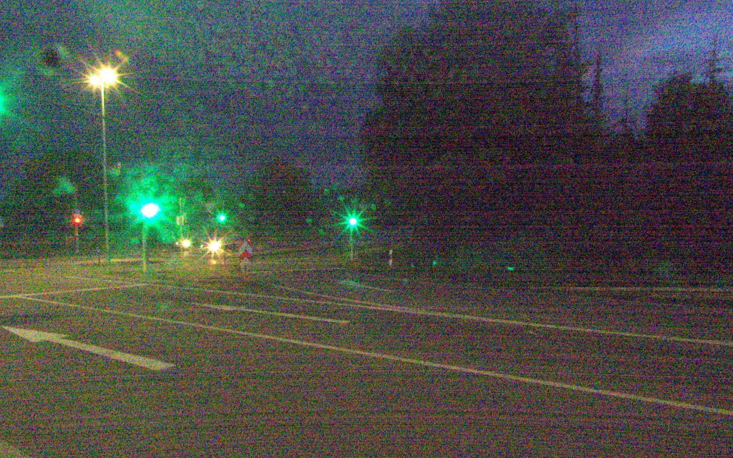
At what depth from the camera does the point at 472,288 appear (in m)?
14.0

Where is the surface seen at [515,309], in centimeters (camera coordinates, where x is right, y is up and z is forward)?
(336, -175, 988)

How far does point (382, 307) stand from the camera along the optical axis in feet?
33.3

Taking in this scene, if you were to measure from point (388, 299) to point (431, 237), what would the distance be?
510 inches

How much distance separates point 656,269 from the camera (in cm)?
1431

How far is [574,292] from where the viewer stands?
12952 millimetres

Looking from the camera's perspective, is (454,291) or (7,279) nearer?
(454,291)

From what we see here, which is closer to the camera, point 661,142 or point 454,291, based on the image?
point 454,291

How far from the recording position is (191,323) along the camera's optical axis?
8118 mm

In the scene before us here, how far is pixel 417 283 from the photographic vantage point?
52.0 ft

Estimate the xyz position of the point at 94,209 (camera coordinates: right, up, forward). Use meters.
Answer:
(-31.50, 2.12, 53.51)

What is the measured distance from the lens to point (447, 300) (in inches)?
445

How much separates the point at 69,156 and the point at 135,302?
5194cm

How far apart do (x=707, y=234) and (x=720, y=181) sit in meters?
1.72

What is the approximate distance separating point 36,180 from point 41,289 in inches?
1814

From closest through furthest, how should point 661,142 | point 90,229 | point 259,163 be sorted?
1. point 661,142
2. point 90,229
3. point 259,163

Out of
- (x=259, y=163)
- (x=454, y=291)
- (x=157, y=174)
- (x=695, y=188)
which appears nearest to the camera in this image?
(x=454, y=291)

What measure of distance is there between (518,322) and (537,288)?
606cm

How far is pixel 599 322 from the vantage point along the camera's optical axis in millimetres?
8327

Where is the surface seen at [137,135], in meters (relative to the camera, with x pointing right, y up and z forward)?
(-9.15, 3.58, 18.46)

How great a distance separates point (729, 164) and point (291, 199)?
61052mm

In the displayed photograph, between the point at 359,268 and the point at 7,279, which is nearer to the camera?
the point at 7,279

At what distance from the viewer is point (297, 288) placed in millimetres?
14018
